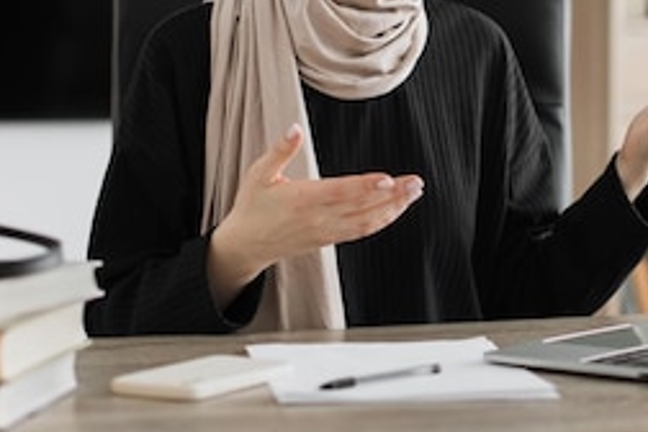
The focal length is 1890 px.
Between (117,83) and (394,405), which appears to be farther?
(117,83)

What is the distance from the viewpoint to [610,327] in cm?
179

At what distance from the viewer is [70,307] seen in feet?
4.80

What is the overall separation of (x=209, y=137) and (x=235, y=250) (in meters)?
0.29

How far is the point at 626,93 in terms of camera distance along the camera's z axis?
3606 mm

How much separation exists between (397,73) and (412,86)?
3cm

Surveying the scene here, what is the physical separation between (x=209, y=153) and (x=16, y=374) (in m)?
0.66

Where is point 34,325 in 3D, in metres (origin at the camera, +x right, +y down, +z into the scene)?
(-0.21, 0.08, 1.39)

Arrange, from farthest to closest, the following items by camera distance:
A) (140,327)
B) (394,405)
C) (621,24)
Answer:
1. (621,24)
2. (140,327)
3. (394,405)

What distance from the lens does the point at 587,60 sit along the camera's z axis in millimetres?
3669

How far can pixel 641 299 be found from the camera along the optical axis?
12.2 feet

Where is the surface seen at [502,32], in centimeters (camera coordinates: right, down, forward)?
(21, -22, 221)

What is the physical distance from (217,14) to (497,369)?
65 centimetres

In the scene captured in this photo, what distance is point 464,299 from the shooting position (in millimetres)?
2039

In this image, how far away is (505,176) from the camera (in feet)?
6.95

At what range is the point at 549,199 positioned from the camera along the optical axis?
2.16 metres

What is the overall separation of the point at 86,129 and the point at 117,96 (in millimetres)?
1497

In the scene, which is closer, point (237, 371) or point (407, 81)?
point (237, 371)

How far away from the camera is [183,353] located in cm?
166

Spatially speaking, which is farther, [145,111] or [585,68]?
[585,68]

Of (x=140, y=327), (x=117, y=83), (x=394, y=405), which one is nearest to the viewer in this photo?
(x=394, y=405)

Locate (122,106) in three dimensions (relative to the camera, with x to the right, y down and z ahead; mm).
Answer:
(-219, -119, 2066)

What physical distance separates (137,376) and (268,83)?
1.79 feet
